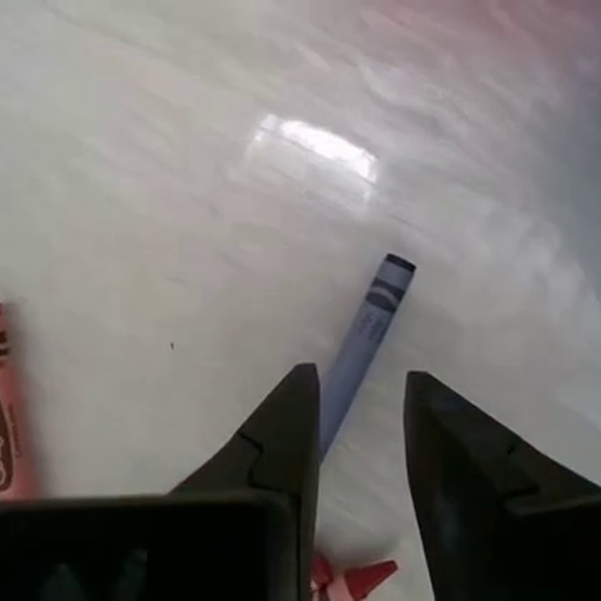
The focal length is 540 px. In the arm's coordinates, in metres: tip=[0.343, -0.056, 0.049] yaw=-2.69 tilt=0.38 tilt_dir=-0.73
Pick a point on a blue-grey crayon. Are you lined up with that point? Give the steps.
Blue-grey crayon: pixel (368, 334)
Spot straight below the gripper: (368, 373)
Gap right in the image ≈ 0.000 m
Gap up in the image ≈ 0.009 m
Image right, in the arm's axes = (cos(yaw), sin(yaw)) = (cos(-2.69), sin(-2.69)) = (-0.900, -0.436)
Image up, in the arm's axes = (-sin(yaw), cos(yaw)) = (0.436, -0.900)
Move = gap right · image right + gap up · image up = 0.000 · (-0.900, -0.436) + 0.009 · (0.436, -0.900) = (0.004, -0.008) m
Target = tip + move = (0.343, -0.056) + (0.004, -0.008) = (0.347, -0.064) m
Distance to move = √(0.004² + (-0.008)²) = 0.009 m
Lined up (within 0.02 m)? 0.009 < 0.02, so yes
